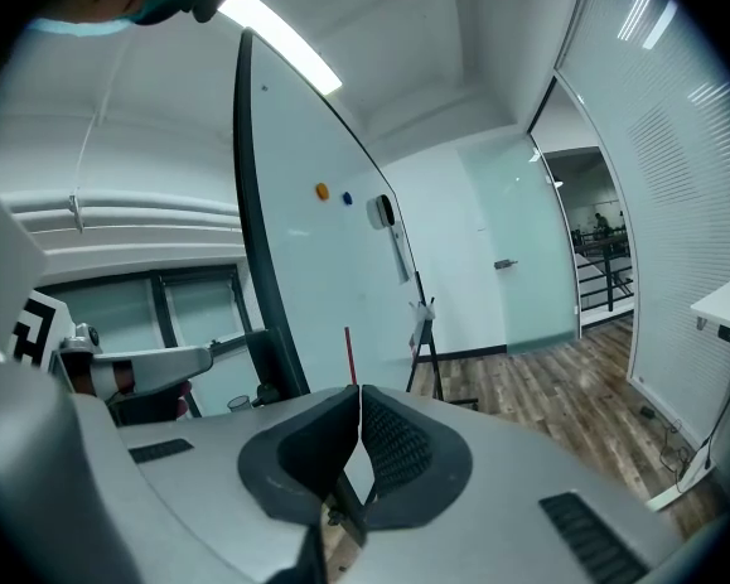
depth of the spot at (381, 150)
222.3 centimetres.
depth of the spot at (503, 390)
135.1 centimetres.
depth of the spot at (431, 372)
207.9 centimetres.
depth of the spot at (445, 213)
195.6 centimetres.
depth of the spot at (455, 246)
196.6 centimetres.
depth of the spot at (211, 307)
177.1 centimetres.
